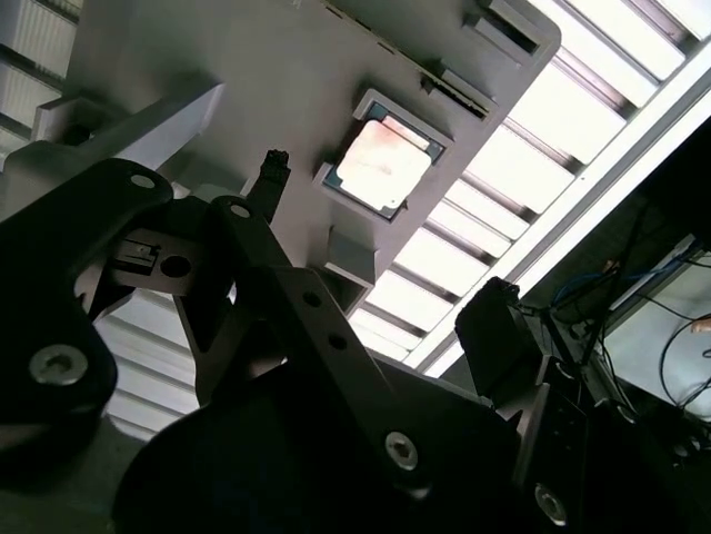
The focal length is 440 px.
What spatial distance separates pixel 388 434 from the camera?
0.06 metres

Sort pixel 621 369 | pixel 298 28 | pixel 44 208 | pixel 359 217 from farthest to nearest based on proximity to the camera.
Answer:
pixel 621 369 > pixel 359 217 > pixel 298 28 > pixel 44 208

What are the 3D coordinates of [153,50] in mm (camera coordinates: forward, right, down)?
(231, -106, -113)

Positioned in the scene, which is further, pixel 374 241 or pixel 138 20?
pixel 374 241

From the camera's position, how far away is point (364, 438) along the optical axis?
6.2 cm

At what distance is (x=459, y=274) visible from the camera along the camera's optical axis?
0.31 metres

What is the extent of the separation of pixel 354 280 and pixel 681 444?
1956 millimetres

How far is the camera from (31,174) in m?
0.12

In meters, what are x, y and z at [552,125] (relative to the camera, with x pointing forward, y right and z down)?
(0.254, 0.115, -0.081)

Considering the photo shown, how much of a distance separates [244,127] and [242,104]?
0.01 meters

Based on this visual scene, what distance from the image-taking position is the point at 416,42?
0.23 metres

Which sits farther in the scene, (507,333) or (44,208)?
(507,333)

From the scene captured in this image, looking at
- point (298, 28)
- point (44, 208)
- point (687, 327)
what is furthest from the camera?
point (687, 327)

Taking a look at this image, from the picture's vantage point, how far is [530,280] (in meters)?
0.31

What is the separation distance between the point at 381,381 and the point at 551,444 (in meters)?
0.04

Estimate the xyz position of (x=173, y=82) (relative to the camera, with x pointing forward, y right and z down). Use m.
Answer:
(0.240, -0.098, -0.100)

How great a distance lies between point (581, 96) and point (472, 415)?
0.740ft

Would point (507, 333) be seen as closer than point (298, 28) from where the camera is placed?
Yes

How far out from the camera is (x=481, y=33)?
0.681 feet

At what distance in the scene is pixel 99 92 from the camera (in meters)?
0.24

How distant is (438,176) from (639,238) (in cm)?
120.7

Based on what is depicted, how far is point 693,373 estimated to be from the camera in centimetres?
135.4

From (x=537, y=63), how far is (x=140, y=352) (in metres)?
0.35
